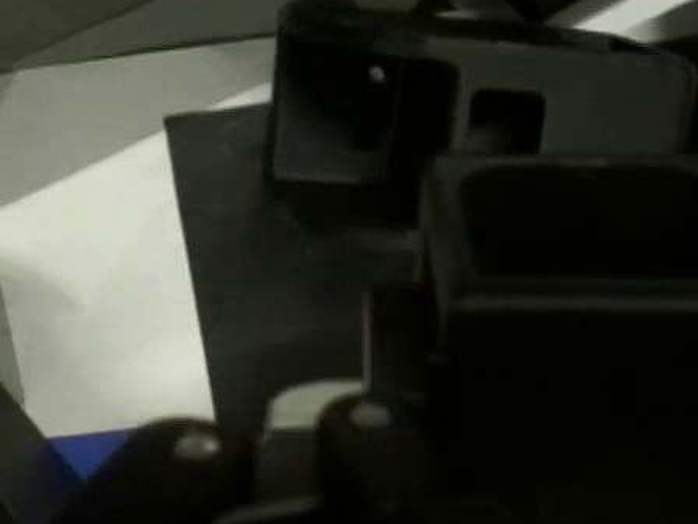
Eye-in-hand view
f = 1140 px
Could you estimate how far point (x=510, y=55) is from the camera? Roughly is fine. 22 centimeters.
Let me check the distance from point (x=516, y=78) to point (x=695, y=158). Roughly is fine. 7 centimeters.
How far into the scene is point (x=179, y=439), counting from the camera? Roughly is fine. 12 centimeters.
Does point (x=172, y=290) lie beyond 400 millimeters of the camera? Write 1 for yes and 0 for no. 0
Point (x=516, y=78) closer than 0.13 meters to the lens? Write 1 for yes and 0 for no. 0
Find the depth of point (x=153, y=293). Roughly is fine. 28 centimeters.
